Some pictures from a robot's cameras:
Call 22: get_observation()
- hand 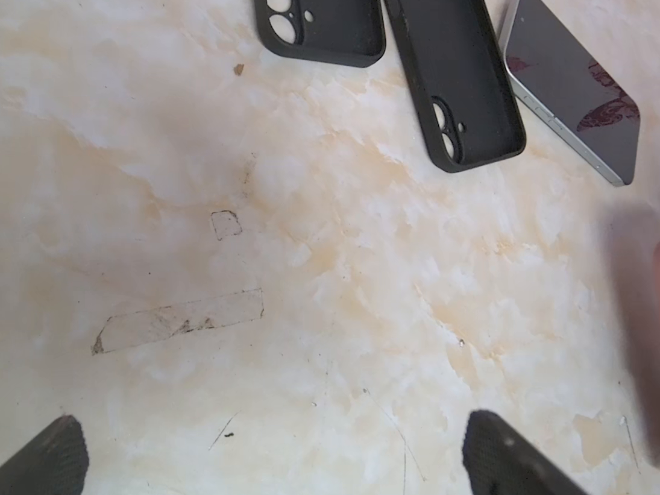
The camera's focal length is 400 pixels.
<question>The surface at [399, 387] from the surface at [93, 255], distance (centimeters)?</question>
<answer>15.2</answer>
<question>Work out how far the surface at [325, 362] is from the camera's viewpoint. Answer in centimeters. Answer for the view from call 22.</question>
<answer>19.1</answer>
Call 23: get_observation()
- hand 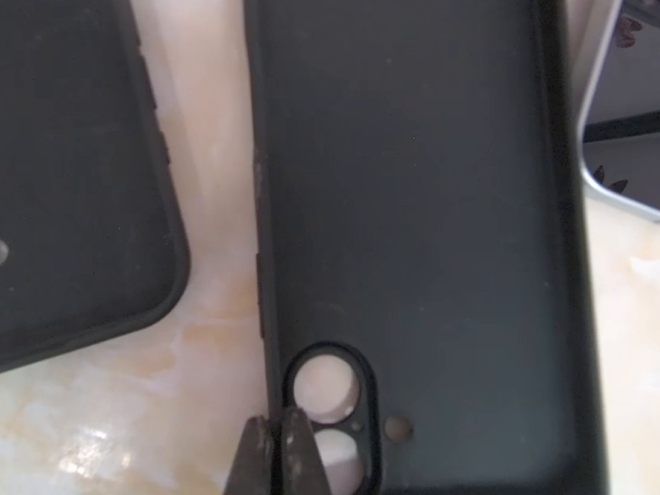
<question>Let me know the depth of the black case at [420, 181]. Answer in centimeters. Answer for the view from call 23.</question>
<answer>10.1</answer>
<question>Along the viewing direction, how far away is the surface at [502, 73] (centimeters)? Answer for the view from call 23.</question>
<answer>10.2</answer>
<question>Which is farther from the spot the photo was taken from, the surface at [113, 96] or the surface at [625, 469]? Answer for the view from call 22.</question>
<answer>surface at [625, 469]</answer>
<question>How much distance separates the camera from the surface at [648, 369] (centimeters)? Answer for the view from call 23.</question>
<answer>12.2</answer>
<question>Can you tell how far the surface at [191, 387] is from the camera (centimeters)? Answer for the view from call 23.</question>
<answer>9.7</answer>
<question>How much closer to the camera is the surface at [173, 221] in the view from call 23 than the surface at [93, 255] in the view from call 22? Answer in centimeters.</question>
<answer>5.6</answer>
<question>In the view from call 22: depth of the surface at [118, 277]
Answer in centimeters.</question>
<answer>14.8</answer>
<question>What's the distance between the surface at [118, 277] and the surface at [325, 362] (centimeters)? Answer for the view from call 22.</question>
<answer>9.8</answer>
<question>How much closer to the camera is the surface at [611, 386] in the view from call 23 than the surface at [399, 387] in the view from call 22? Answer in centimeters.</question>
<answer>9.1</answer>
